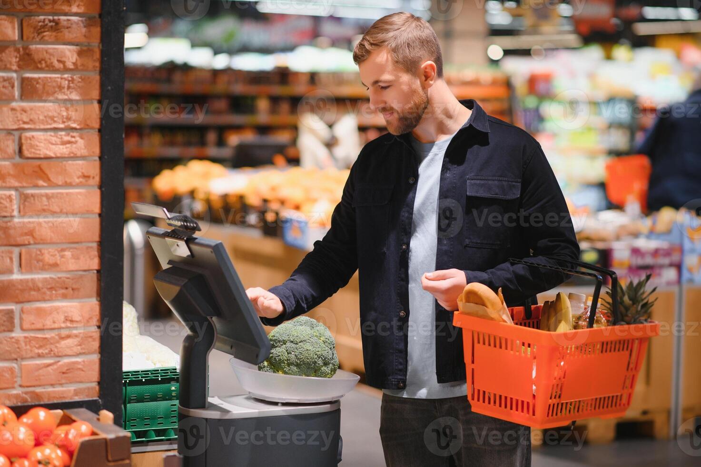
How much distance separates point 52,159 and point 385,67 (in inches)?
34.4

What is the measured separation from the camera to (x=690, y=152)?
6625 mm

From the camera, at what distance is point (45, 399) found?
6.88ft

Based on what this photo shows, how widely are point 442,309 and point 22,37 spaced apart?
4.14 ft

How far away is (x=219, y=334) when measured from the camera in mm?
1860

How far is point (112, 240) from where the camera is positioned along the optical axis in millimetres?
2125

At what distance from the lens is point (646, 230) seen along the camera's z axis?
5059mm

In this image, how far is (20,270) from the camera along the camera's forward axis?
205 centimetres

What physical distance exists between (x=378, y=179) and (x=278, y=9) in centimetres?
973

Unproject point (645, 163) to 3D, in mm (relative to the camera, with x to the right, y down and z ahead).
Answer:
(2738, -652, 7582)

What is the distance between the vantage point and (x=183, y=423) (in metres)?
1.86

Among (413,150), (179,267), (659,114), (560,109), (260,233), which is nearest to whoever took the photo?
(179,267)

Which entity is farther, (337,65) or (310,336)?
(337,65)

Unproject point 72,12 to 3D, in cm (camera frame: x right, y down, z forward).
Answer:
(-70, -56, 205)

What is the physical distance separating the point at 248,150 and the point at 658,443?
5.44m

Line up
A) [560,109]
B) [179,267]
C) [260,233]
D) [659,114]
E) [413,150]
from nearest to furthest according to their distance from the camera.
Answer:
[179,267] → [413,150] → [260,233] → [659,114] → [560,109]

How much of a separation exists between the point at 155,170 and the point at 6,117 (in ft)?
29.5

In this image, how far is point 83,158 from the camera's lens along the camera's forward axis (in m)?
2.08

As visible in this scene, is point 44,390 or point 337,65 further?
point 337,65

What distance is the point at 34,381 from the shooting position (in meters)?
2.08

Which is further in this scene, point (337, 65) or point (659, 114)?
point (337, 65)

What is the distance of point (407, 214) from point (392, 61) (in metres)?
0.40

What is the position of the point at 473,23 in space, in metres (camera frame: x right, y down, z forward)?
(1.48, -2.52, 9.80)
